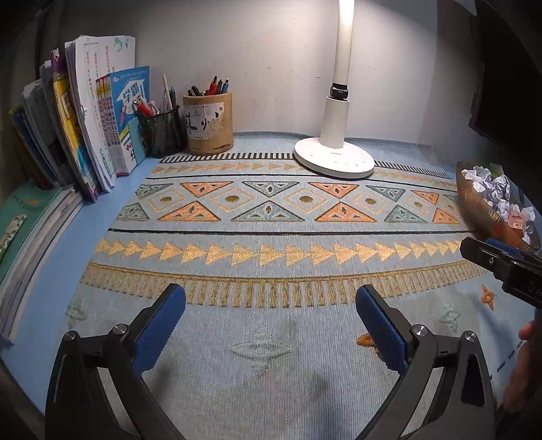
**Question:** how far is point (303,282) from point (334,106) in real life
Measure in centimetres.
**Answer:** 32.0 centimetres

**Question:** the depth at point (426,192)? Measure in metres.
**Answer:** 0.317 metres

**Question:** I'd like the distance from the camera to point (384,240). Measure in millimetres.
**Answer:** 227 millimetres

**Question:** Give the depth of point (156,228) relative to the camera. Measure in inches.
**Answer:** 9.3 inches

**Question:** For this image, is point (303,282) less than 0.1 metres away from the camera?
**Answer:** no

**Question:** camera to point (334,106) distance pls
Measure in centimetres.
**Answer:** 32.8 centimetres

